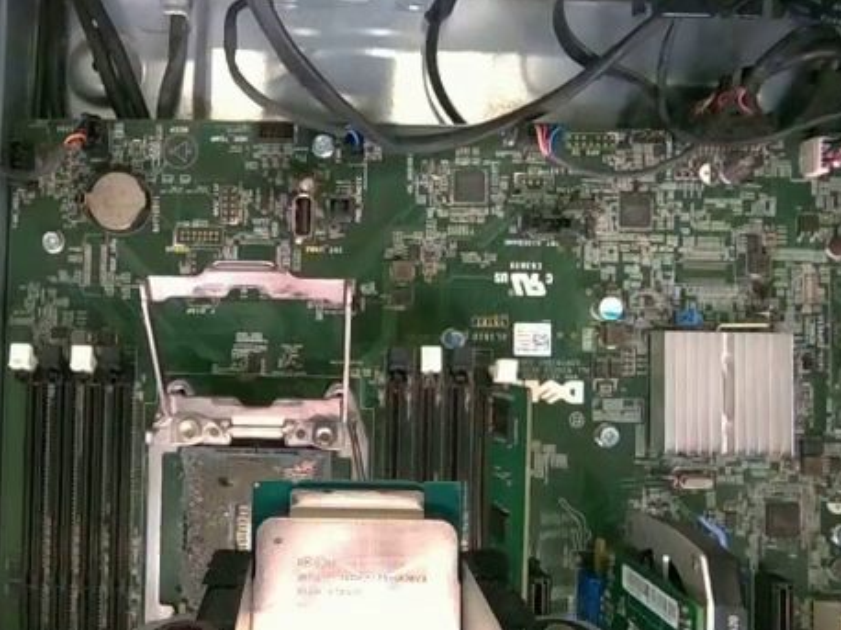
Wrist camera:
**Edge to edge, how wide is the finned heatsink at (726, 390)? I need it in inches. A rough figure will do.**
2 inches

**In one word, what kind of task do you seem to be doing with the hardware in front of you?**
Assembly

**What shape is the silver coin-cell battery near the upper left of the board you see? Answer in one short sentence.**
The coin-cell battery is round, like a flat disc.

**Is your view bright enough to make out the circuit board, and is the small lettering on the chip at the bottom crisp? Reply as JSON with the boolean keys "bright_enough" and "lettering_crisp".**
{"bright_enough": true, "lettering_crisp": false}

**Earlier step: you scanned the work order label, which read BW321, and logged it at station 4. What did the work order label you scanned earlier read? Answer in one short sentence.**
The work order label read BW321.

